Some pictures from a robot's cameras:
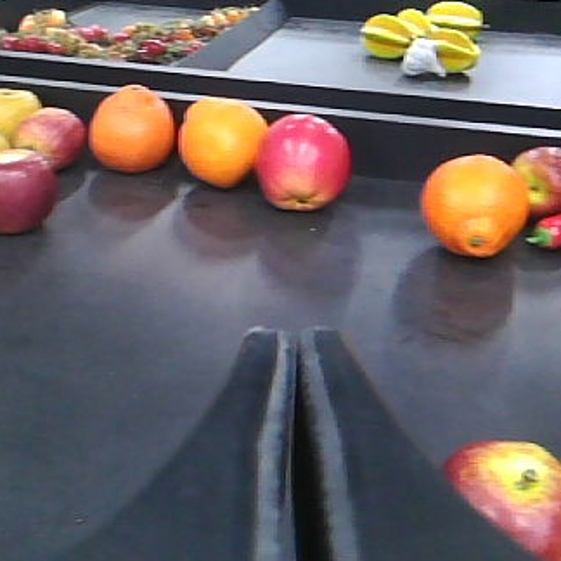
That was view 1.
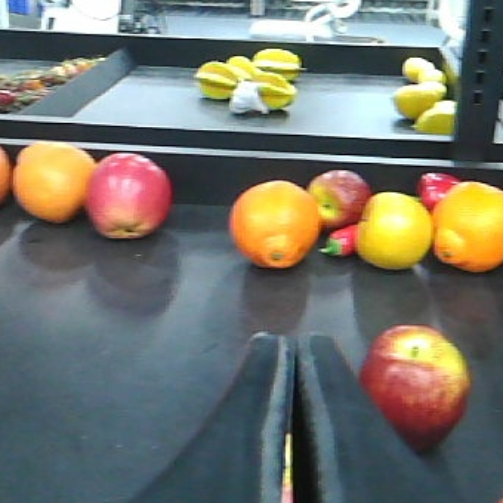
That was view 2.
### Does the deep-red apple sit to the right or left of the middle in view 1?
right

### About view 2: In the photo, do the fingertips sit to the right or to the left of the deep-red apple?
left

